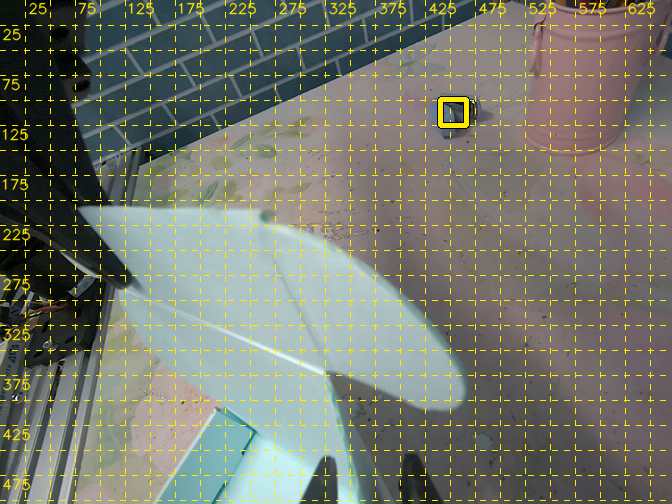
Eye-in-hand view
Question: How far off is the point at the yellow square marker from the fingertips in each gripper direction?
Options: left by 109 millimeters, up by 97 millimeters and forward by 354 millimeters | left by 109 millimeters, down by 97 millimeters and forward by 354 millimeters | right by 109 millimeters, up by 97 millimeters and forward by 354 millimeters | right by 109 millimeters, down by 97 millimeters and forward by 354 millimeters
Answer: right by 109 millimeters, up by 97 millimeters and forward by 354 millimeters

